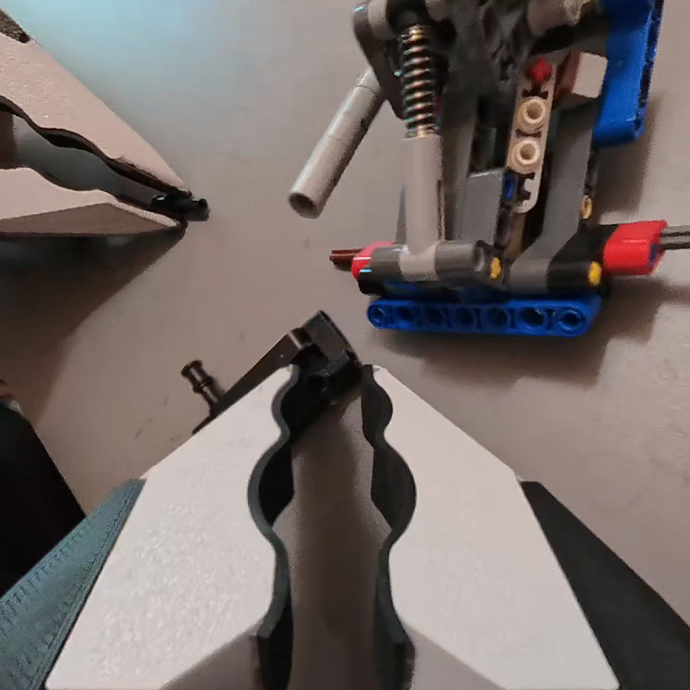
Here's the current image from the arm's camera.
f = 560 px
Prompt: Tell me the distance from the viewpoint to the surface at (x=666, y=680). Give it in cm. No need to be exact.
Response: 6 cm

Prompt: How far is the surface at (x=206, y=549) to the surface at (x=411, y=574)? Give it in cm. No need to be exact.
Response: 3 cm

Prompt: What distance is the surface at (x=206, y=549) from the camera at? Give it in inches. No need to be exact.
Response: 3 in

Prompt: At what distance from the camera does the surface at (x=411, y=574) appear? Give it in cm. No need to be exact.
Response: 7 cm

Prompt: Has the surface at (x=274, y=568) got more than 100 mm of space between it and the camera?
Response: No

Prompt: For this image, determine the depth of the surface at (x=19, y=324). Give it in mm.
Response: 251 mm

